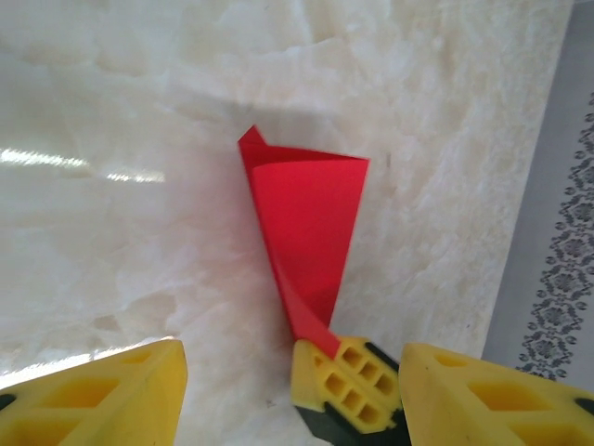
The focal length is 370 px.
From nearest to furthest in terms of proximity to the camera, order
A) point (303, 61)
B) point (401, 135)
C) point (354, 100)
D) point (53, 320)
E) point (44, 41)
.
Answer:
point (44, 41), point (53, 320), point (303, 61), point (354, 100), point (401, 135)

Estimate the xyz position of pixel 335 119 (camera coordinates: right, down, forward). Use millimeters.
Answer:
(30, -71, 243)

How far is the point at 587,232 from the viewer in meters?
0.584

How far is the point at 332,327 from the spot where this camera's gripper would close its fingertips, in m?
0.210

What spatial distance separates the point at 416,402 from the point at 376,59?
23.7cm

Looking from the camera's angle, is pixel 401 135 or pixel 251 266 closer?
pixel 251 266

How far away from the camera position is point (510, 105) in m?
0.450

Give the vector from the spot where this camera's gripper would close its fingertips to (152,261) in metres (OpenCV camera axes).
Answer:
(-0.069, -0.017, 0.085)

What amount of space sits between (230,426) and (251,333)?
66 mm

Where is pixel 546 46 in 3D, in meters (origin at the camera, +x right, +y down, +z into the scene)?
(0.347, -0.244, 0.492)

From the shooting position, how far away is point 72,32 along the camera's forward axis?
0.447ft

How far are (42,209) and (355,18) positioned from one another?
209mm

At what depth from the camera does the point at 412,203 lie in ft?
1.110

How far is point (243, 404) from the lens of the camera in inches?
9.63

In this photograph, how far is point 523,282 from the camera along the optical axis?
63.4 cm

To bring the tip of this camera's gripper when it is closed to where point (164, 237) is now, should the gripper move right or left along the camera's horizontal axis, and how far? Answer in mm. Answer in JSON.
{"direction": "left", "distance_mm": 63}

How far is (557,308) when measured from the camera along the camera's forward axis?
0.608 metres

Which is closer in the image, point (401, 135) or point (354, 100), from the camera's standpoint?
point (354, 100)

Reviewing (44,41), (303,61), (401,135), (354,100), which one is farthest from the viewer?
(401,135)

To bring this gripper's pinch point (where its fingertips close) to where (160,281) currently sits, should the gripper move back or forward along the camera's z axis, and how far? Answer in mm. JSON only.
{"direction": "forward", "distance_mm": 91}

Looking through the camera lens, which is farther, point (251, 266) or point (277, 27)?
point (251, 266)

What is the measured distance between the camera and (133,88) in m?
0.155

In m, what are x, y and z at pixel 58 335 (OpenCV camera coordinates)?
(-0.101, 0.048, 0.158)

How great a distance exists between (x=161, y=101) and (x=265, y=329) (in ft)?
0.503

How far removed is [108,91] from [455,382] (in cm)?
15.8

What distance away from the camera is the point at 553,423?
0.189 ft

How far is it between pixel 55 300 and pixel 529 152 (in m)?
0.621
